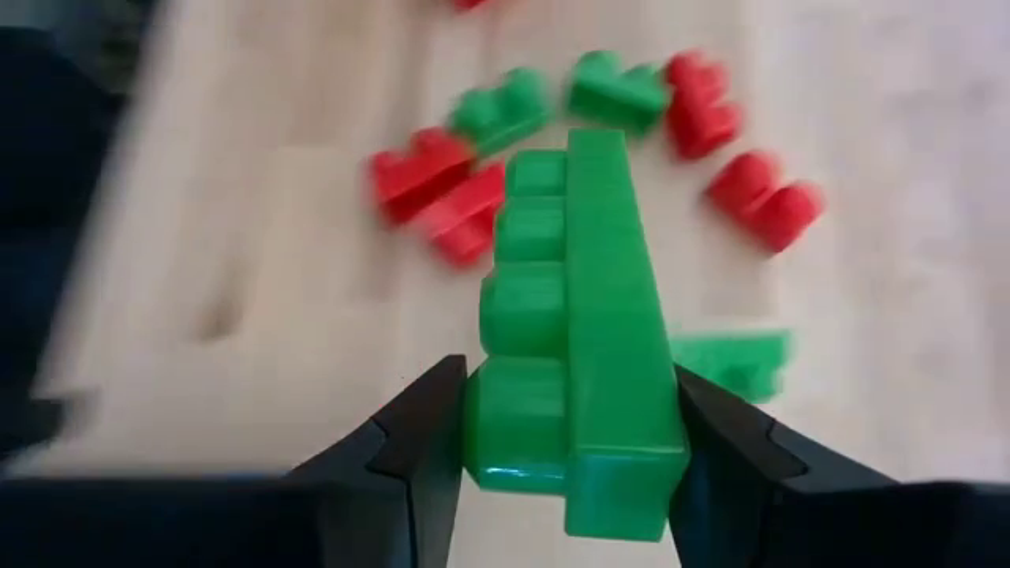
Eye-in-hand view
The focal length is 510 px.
- the green brick at pixel <499, 115> broader than 6.9 cm
Reply YES or NO.
- NO
- the green block at pixel <576, 436> broader than 2.4 cm
Reply YES or NO.
- YES
- What's the as-the-crow-flies distance from the green brick at pixel <499, 115> to the green block at pixel <576, 436>?
- 27.1 cm
- Is the green block at pixel <576, 436> farther from the camera than the green brick at pixel <499, 115>, or is it the other way around?
- the green brick
